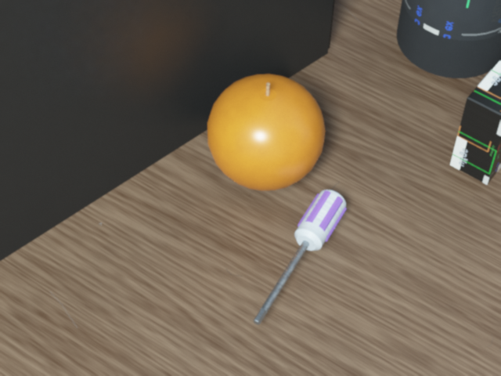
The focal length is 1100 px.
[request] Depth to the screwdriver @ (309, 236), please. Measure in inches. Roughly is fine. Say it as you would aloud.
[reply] twenty-nine inches
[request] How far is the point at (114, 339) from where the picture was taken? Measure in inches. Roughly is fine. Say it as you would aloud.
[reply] twenty-eight inches
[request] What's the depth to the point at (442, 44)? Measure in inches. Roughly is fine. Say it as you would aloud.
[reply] thirty-three inches
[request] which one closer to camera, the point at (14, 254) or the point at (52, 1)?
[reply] the point at (52, 1)
